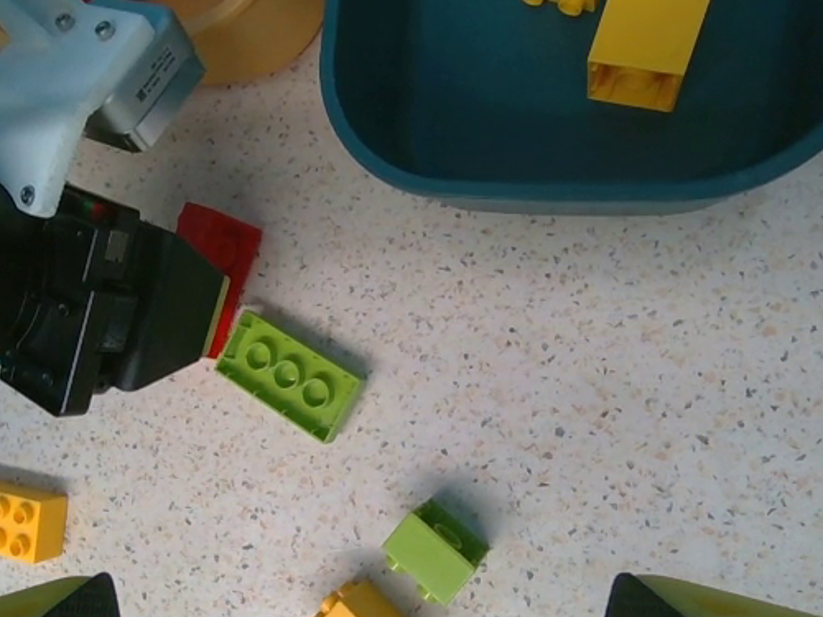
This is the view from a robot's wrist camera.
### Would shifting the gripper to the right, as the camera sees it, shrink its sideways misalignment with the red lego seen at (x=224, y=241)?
no

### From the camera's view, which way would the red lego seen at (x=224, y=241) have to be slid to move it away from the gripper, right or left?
left

